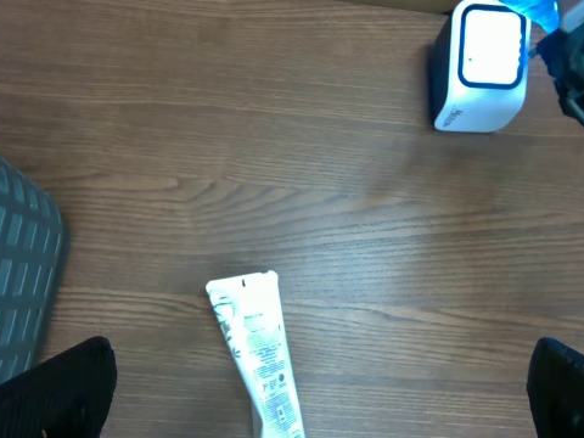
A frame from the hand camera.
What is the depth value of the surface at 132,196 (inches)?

about 17.2 in

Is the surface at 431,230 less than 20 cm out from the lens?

no

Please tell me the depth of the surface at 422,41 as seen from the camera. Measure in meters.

about 0.495 m

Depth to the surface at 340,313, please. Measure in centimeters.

about 41.6 cm

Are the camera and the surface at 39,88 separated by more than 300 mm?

yes

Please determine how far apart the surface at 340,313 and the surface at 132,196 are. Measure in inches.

about 10.1 in

